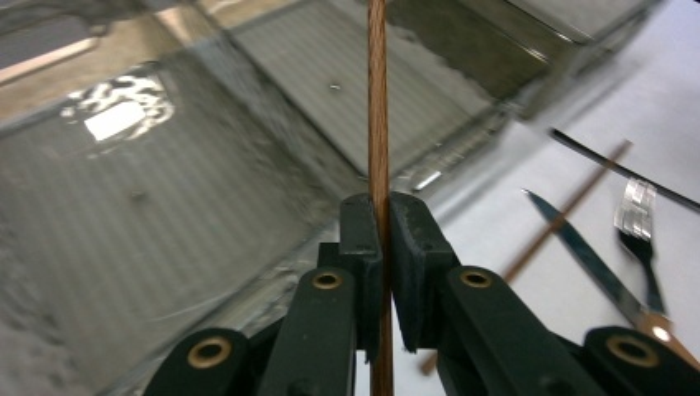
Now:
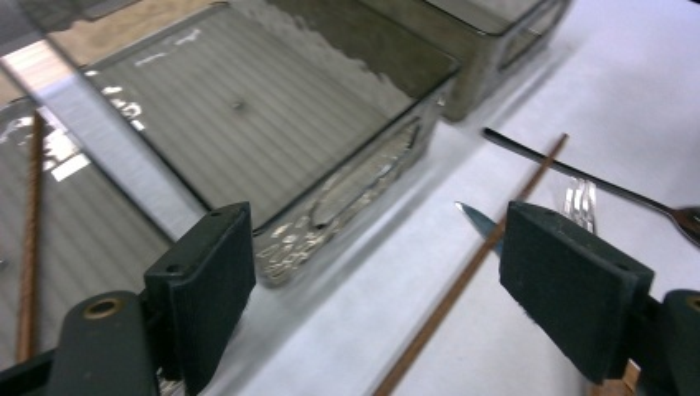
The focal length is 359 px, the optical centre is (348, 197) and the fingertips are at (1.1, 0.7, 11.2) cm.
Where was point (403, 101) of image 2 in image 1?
[484, 97]
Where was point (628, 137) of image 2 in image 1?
[685, 149]
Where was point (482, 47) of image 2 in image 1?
[566, 54]
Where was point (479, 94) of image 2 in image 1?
[550, 98]
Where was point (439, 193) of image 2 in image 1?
[509, 181]
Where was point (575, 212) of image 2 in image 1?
[633, 210]
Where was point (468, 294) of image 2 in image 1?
[533, 268]
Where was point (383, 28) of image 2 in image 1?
[477, 29]
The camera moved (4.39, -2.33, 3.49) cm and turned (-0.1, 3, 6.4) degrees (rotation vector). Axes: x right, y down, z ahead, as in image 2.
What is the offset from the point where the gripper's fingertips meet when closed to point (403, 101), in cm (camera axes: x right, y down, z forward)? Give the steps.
Same point in image 1: (484, 97)
Lens distortion: small
With the camera's turn undone = (484, 97) rotated by (0.1, -3, -6.4) degrees = (451, 85)
Shift in x = 451 - 403 = 48 px
Pixels from centre = 451 - 348 = 103 px
Depth = (focal length * move right - pixels from centre * move ahead) / shift = (359 * 4.39 - 103 * 3.49) / 48 = (1576.01 - 359.47) / 48 = 1216.54 / 48 = 25.3 cm
Right of the camera = (x - centre x) * depth / focal length = (403 - 348) * 25.3 / 359 = 3.9 cm
Down from the camera = (y - centre y) * depth / focal length = (101 - 197) * 25.3 / 359 = -6.8 cm
From the fingertips = (right, down, depth) - fingertips = (3.9, -6.8, 25.3) - (1.1, 0.7, 11.2) = (2.8, -7.5, 14.1) cm
Would the fingertips close on that exact spot? no
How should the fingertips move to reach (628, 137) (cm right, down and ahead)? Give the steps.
Same point in image 1: (685, 149)
Lens distortion: small
With the camera's turn undone = (685, 149) rotated by (0.1, -3, -6.4) degrees = (644, 116)
Shift in y = 116 - 137 = -21 px
Pixels from centre = 116 - 197 = -81 px
Depth = (focal length * move down - pixels from centre * move ahead) / shift = (359 * (-2.33) - (-81) * 3.49) / (-21) = (-836.47 - (-282.69)) / (-21) = -553.78 / (-21) = 26.4 cm
Right of the camera ≈ 20.9 cm
Down from the camera ≈ -4.4 cm
From the fingertips = (right, down, depth) - fingertips = (20.9, -4.4, 26.4) - (1.1, 0.7, 11.2) = (19.8, -5.1, 15.2) cm
Would the fingertips close on that exact spot? no
